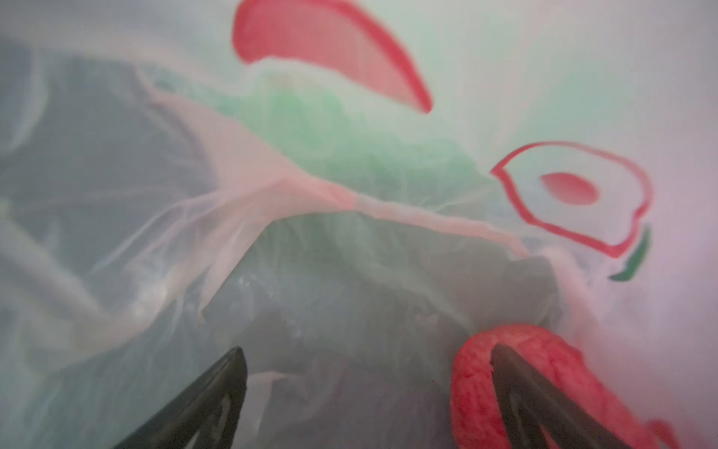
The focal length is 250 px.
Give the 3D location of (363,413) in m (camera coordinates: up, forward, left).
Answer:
(-0.103, 0.145, -0.003)

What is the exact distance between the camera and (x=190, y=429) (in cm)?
7.1

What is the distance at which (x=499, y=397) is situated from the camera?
0.307ft

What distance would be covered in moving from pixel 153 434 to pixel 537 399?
0.105m

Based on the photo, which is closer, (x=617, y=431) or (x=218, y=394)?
(x=218, y=394)

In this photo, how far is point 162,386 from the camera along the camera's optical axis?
146mm

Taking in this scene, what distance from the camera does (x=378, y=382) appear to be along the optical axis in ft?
0.511

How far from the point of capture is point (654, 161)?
0.710 feet

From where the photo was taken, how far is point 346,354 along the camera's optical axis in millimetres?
164

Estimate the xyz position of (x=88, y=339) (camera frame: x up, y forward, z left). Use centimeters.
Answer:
(-6.6, 15.3, 16.4)

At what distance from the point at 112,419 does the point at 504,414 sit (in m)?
0.194

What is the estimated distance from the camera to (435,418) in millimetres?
146

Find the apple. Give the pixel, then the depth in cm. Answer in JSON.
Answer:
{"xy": [472, 373], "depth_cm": 13.2}

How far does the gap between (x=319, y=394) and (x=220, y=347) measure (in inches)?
2.71

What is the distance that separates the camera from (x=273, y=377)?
153 millimetres

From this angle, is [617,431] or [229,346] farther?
[229,346]

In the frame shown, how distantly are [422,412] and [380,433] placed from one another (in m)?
0.026

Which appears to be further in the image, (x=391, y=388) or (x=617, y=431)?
(x=391, y=388)
